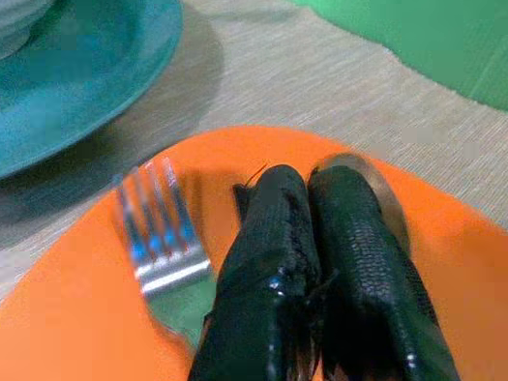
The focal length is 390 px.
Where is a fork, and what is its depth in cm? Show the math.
Location: (173, 272)
Endpoints: (135, 268), (200, 242)
Apparent size = √((200 − 135)² + (268 − 242)²) = 70 px
True size ≈ 2.4 cm
Depth = focal length × true size / apparent size = 390 × 2.4 / 70 = 13.4 cm
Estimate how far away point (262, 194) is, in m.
0.080
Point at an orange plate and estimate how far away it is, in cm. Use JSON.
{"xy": [74, 328], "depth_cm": 12.6}
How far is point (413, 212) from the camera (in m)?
0.177
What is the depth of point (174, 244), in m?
0.143
